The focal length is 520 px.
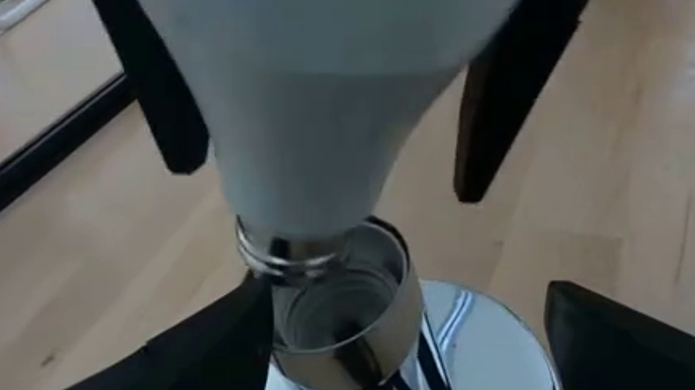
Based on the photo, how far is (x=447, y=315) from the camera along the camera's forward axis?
0.583 feet

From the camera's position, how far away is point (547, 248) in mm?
203

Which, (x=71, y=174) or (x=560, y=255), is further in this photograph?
(x=71, y=174)

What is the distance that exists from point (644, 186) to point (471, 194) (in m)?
0.154

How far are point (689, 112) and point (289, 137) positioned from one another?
24.0cm

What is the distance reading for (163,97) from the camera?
0.091 m

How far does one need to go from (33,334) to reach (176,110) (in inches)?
8.72

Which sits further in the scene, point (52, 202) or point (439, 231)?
point (52, 202)

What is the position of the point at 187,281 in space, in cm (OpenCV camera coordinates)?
(-7.7, 4.2, 25.2)

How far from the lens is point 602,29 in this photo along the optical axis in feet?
1.046

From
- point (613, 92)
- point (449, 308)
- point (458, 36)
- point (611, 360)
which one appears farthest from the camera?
point (613, 92)

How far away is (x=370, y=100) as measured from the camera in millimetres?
64

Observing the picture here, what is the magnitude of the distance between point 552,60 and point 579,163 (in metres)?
0.169

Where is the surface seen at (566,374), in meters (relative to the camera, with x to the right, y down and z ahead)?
(0.041, 0.034, 0.095)

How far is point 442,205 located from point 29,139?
14.91 inches

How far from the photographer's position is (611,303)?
0.298 feet

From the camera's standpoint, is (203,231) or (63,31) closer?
(203,231)

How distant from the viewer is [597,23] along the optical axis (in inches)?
12.82

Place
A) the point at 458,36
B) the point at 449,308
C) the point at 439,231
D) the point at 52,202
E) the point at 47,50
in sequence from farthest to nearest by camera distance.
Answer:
the point at 47,50 > the point at 52,202 > the point at 439,231 > the point at 449,308 > the point at 458,36

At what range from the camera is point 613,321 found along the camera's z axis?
0.269ft

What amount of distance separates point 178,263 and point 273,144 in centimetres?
21.0

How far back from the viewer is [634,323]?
0.266 feet

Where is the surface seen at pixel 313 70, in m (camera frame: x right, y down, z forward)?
(-0.004, -0.014, 0.058)
